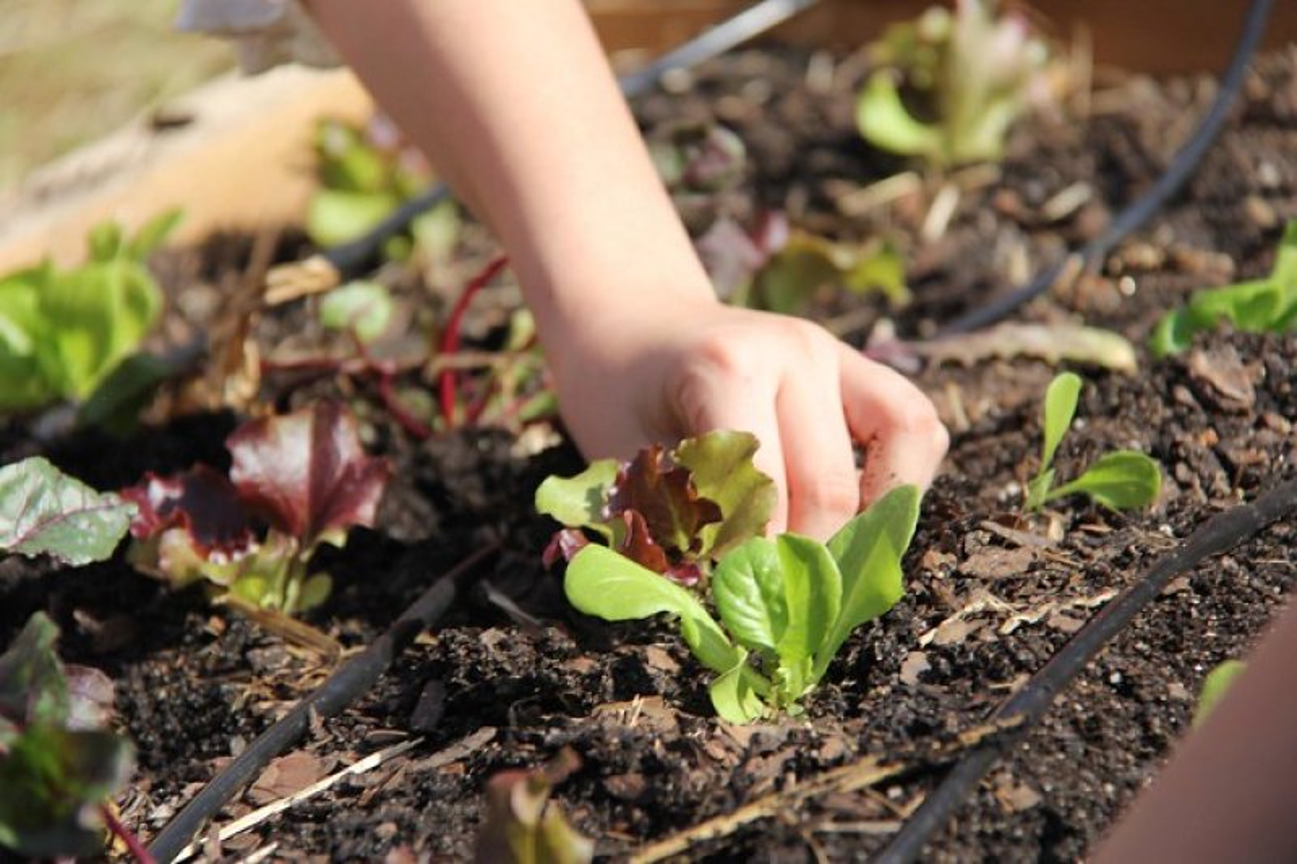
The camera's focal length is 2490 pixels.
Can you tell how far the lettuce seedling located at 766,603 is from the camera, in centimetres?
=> 59.9 cm
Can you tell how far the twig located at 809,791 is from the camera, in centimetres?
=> 55.6 cm
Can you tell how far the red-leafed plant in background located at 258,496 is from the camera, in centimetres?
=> 70.2 cm
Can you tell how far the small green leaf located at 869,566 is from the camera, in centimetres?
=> 59.8 cm
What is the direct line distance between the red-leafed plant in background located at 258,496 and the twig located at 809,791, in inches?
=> 8.5 in
